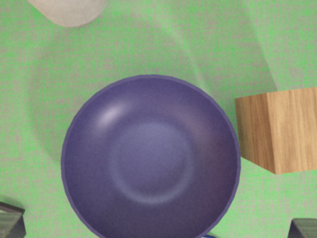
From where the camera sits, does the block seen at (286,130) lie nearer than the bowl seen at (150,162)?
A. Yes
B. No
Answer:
A
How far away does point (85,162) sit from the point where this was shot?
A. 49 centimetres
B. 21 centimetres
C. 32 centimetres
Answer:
B
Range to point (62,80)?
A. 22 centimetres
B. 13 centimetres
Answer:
A
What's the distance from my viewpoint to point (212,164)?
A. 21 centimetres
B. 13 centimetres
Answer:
A
